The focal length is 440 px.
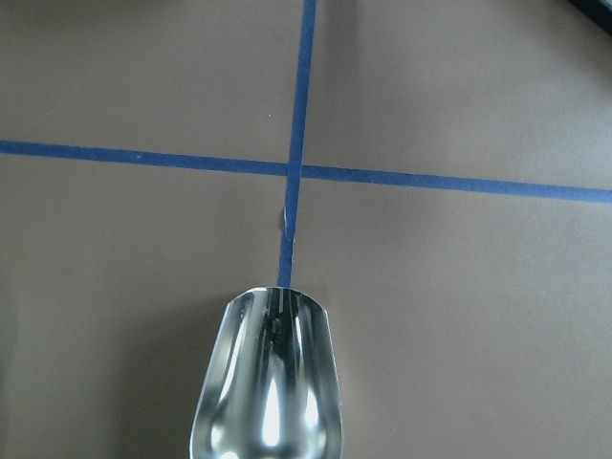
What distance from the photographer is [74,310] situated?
325mm

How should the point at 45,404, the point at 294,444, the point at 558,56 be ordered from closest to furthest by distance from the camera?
the point at 294,444
the point at 45,404
the point at 558,56

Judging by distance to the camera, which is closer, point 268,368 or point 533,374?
point 268,368

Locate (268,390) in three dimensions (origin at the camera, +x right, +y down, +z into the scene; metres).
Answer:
(-0.026, 0.109, 0.297)

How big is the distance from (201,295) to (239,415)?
8.8 centimetres

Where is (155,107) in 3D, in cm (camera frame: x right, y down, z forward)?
(-11.6, -9.2, 33.8)

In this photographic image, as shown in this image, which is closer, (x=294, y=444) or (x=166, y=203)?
(x=294, y=444)

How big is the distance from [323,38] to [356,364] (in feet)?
0.821

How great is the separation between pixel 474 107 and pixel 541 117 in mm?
53

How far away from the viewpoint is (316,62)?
0.343m

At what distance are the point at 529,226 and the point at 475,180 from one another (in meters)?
0.053

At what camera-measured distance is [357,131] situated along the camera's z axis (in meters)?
0.339

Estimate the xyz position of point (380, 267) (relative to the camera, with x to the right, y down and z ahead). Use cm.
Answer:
(5.5, 2.9, 33.1)

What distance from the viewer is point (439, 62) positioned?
34.5cm

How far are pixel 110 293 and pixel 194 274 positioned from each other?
0.063 metres

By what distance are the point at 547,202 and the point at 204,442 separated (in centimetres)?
30.0

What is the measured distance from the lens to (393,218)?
13.16 inches

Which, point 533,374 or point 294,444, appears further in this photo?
point 533,374

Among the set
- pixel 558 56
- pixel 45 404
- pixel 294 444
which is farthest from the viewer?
pixel 558 56

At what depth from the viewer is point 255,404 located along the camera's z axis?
0.294 m

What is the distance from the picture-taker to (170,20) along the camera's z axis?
0.344m

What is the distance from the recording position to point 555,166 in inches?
13.38

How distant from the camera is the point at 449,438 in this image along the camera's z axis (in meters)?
0.322
